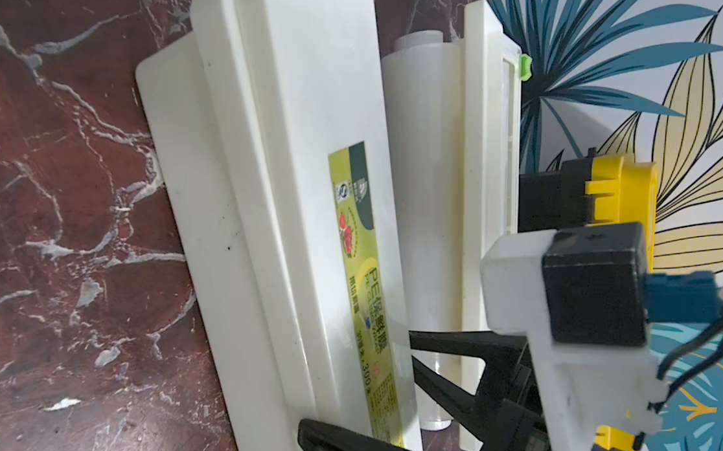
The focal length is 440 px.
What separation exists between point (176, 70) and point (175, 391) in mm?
158

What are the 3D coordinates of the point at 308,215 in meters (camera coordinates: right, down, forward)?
(-0.023, -0.004, 0.184)

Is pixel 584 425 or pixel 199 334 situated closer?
pixel 584 425

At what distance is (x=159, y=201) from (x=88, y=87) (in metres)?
0.060

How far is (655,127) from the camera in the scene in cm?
66.8

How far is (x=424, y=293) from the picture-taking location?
15.70 inches

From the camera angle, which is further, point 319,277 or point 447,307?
point 447,307

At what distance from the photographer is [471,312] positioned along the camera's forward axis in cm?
38.0

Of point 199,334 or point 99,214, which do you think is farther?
point 199,334

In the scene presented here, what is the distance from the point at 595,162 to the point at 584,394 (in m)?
0.424

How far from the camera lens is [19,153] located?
0.525 ft

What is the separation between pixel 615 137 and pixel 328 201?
2.011ft

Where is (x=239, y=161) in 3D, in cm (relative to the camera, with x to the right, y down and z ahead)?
(-5.2, -2.5, 18.0)

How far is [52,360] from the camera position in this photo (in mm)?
167

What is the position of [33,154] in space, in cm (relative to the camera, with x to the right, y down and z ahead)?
(-14.0, -3.0, 16.5)

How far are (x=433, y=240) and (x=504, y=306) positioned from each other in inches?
8.71

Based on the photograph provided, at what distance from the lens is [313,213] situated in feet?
0.610

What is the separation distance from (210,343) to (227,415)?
0.048m

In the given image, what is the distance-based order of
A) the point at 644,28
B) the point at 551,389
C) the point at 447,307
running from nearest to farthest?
the point at 551,389
the point at 447,307
the point at 644,28

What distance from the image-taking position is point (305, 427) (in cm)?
19.7

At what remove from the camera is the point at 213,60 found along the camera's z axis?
17.0 centimetres

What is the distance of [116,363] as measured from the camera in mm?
193

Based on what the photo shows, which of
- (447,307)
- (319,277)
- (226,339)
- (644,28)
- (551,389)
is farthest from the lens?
(644,28)
